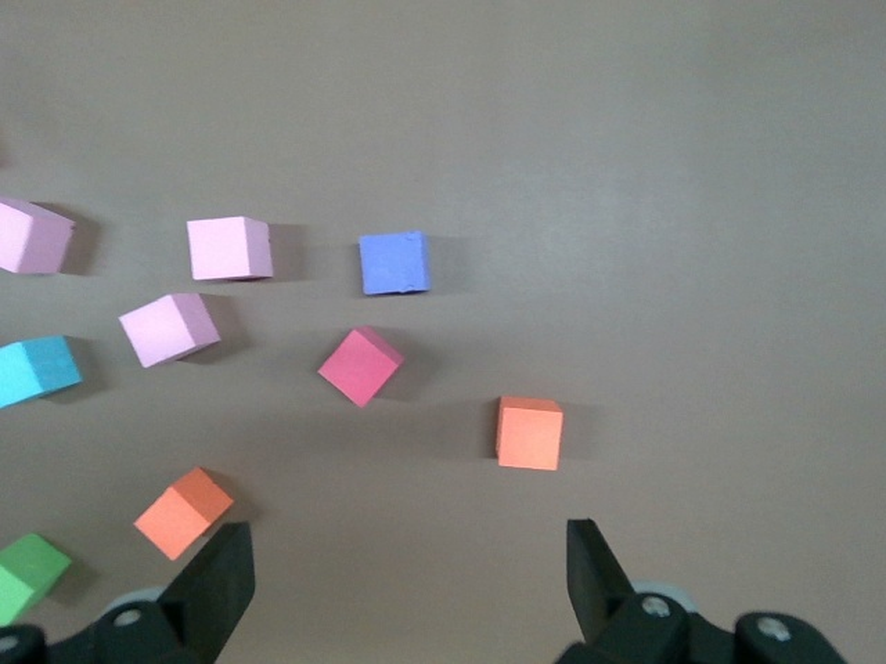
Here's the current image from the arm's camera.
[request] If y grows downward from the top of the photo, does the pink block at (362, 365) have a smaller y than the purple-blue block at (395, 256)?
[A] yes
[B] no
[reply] B
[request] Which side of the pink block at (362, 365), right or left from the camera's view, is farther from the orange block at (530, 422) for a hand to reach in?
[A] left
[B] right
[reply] A
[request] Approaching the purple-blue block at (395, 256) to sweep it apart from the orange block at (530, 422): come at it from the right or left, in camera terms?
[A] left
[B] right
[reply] B
